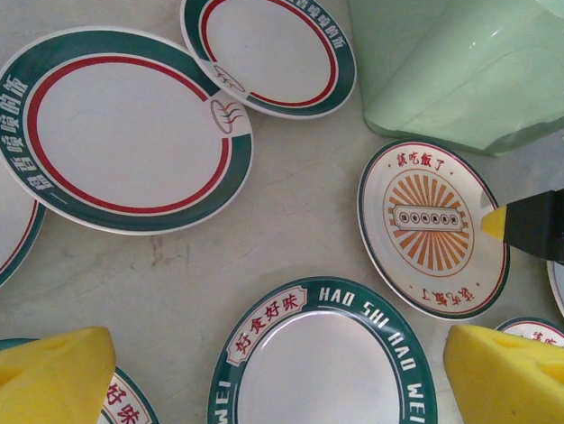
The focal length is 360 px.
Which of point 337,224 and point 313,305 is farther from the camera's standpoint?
point 337,224

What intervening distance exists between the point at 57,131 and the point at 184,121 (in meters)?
0.095

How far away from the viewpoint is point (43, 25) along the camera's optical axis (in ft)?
0.930

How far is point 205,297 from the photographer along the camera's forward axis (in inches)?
10.24

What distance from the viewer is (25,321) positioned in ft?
0.710

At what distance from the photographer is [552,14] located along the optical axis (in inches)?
8.39

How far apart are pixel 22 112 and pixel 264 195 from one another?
183 millimetres

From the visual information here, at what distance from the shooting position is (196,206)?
265 mm

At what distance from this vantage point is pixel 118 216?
237mm

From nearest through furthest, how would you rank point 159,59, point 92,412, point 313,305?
point 92,412
point 313,305
point 159,59

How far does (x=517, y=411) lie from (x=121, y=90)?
31.4cm

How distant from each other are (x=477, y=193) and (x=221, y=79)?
29.3cm

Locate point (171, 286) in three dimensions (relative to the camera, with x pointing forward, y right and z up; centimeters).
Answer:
(25.4, -8.0, -5.4)

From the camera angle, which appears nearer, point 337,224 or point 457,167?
point 337,224

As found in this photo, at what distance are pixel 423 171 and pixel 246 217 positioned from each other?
7.99 inches

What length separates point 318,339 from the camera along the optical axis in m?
0.275

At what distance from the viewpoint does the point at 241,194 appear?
29.7 cm

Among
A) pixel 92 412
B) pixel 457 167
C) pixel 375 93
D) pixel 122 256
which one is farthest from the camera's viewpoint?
pixel 457 167

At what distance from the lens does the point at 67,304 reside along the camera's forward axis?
227mm

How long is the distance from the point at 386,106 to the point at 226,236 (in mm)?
193

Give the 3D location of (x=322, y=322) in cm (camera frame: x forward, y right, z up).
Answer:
(28.0, 3.2, -8.7)

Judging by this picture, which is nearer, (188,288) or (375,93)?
(188,288)

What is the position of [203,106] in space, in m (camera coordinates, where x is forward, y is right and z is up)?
(0.310, -0.070, 0.093)
